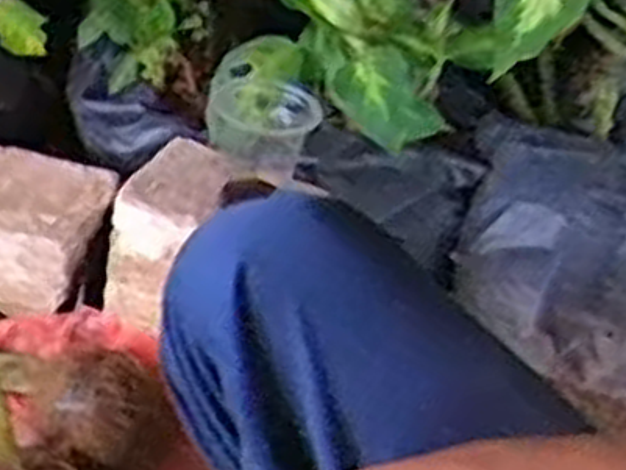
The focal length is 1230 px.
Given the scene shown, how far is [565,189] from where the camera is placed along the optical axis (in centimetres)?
89.9

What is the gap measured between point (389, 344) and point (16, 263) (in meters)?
0.48

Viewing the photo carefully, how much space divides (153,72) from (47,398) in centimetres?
28.0

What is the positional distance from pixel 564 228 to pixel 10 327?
420 millimetres

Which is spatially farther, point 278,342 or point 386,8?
point 386,8

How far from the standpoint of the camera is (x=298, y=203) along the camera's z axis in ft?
1.60

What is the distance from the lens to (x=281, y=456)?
45.4 cm

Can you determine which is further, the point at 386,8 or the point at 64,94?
the point at 64,94

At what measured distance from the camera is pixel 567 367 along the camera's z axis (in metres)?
0.90

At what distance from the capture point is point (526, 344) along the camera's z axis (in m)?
0.88

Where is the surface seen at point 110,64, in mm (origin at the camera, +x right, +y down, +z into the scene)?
(-156, -130, 932)

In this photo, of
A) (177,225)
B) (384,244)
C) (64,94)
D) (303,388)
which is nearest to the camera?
(303,388)

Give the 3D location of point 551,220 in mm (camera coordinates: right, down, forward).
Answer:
(168, -10, 884)

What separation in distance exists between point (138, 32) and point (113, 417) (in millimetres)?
290

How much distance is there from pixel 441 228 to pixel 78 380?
11.61 inches

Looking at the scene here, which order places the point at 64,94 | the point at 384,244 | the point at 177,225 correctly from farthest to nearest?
the point at 64,94 → the point at 177,225 → the point at 384,244

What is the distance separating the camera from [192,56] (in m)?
0.94

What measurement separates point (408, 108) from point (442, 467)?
1.375 feet

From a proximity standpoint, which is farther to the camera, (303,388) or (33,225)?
(33,225)

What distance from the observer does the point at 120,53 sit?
919 mm

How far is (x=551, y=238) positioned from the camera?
0.88m

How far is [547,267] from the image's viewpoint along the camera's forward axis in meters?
0.87

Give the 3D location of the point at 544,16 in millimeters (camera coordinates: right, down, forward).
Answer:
(139, -132, 758)
